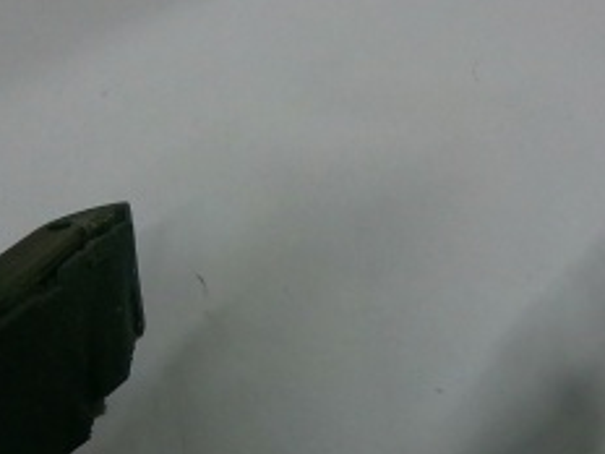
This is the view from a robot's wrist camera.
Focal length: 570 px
Relative to the camera, the point at (45, 257) sits at a depth of 2.9 inches.
The picture puts the point at (155, 366) at a depth of 4.3 inches.
Seen from the camera, the point at (329, 317) lies at a depth of 4.5 inches.
Measured from the camera, the farther of the point at (395, 9) and the point at (147, 395) is the point at (395, 9).
Along the camera's viewing axis, the point at (353, 24) is 6.0 inches out.
Between the point at (121, 238) and the point at (155, 366), the distance is 1.4 inches.
The point at (121, 238) has a depth from the camera of 3.3 inches.
